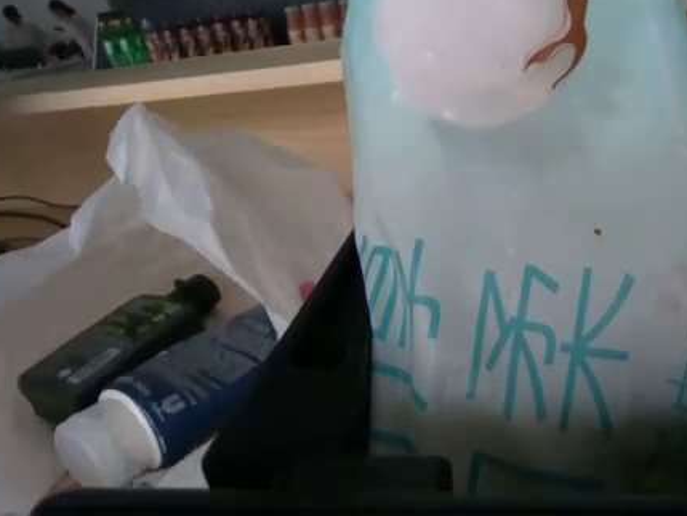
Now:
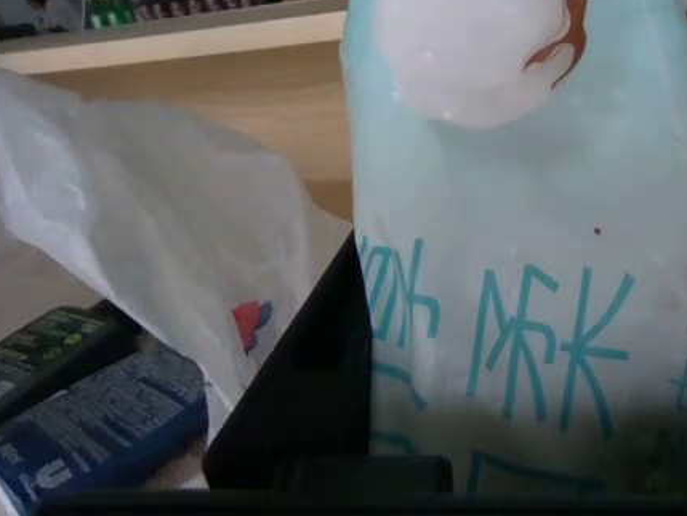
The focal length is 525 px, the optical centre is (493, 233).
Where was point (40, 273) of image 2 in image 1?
[127, 267]
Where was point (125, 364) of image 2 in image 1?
[207, 334]
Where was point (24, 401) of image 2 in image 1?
[131, 361]
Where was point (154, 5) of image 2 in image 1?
[164, 31]
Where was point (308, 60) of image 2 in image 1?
[333, 93]
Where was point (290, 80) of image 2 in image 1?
[317, 110]
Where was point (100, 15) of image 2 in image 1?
[111, 41]
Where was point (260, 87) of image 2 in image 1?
[290, 115]
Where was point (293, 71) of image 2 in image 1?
[320, 102]
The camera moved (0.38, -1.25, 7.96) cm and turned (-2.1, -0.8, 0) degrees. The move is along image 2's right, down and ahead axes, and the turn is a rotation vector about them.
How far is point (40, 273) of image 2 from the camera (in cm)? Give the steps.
Match in image 1: (127, 267)
Lens distortion: small
Corrected for the turn = (127, 267) rotated by (2.1, 0.8, 0) degrees = (138, 247)
Shift in x = 138 - 40 = 98 px
Pixels from centre = 138 - 493 = -355 px
Depth = (focal length · move right - pixels from centre · move ahead) / shift = (525 · 0.38 - (-355) · 7.96) / 98 = (199.5 - (-2825.8)) / 98 = 3025.3 / 98 = 30.9 cm
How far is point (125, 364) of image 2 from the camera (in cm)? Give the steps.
Match in image 1: (207, 334)
Lens distortion: small
Corrected for the turn = (207, 334) rotated by (2.1, 0.8, 0) degrees = (218, 314)
Shift in x = 218 - 125 = 93 px
Pixels from centre = 218 - 493 = -275 px
Depth = (focal length · move right - pixels from centre · move ahead) / shift = (525 · 0.38 - (-275) · 7.96) / 93 = (199.5 - (-2189)) / 93 = 2388.5 / 93 = 25.7 cm
